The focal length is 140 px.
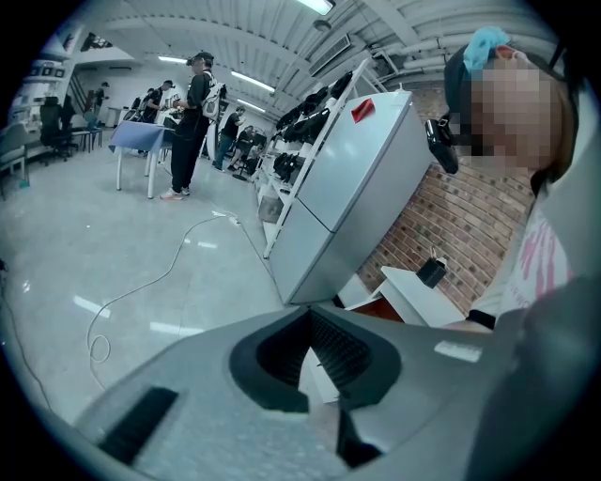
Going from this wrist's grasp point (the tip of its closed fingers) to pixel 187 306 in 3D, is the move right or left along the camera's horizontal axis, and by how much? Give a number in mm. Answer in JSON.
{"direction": "left", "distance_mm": 702}

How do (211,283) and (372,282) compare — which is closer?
(211,283)

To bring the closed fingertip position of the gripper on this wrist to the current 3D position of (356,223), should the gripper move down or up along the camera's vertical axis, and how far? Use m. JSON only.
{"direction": "up", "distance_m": 0.127}

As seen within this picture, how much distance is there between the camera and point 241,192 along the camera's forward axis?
8.750ft

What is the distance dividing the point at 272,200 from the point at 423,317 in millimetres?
1646

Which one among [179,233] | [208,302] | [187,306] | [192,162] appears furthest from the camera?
[192,162]

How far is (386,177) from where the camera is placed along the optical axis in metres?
0.661

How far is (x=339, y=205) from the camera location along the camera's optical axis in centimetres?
70.1

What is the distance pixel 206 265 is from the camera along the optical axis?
947 mm

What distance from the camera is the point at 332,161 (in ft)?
2.648

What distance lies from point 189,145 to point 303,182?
1.398 meters

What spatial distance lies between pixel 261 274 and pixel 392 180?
1180mm

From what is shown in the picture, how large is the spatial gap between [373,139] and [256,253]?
51.27 inches

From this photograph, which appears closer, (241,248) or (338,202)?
(338,202)

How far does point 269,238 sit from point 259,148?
12.992 feet

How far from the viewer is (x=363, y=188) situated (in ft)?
2.125

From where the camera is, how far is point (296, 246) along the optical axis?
96.5cm

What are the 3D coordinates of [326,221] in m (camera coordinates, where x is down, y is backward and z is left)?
(-0.082, -0.761, -0.111)

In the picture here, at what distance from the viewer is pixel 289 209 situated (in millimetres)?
1165

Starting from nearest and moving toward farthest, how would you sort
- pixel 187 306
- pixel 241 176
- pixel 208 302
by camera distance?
pixel 187 306
pixel 208 302
pixel 241 176

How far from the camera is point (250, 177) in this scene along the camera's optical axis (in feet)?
12.858

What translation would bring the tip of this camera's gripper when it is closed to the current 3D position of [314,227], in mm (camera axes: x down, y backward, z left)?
(-104, -731, -42)

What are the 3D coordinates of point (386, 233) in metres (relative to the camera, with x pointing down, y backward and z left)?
(-0.022, -1.052, -0.648)

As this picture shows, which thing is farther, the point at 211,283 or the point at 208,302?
the point at 211,283

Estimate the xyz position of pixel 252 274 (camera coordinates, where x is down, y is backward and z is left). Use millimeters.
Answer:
(320, -1110, 444)

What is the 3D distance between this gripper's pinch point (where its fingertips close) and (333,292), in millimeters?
1210

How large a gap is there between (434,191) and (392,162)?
0.485m
